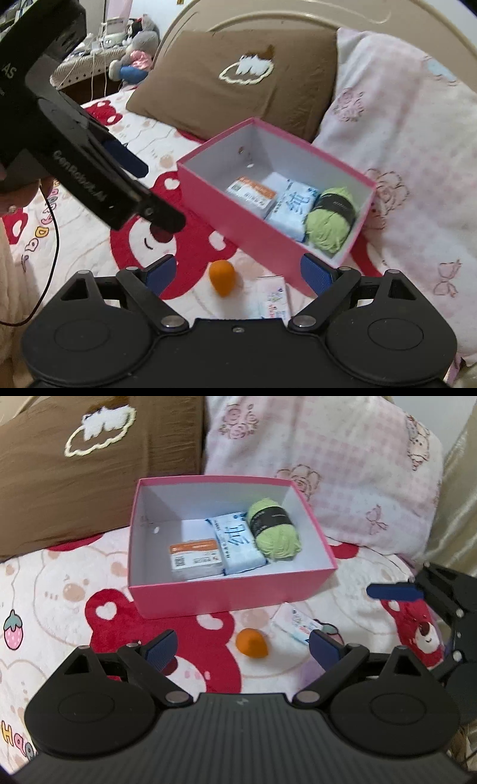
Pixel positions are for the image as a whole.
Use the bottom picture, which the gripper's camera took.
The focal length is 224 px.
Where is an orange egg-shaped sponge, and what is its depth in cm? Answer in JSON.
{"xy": [252, 643], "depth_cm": 30.3}
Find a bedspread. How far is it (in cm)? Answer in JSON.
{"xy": [53, 587], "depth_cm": 29.6}
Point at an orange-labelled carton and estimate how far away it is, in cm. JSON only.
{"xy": [195, 560], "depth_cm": 34.3}
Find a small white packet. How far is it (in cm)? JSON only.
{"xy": [296, 624], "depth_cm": 34.1}
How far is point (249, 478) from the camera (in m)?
0.365
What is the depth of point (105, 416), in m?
0.251
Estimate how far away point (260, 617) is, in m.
0.357
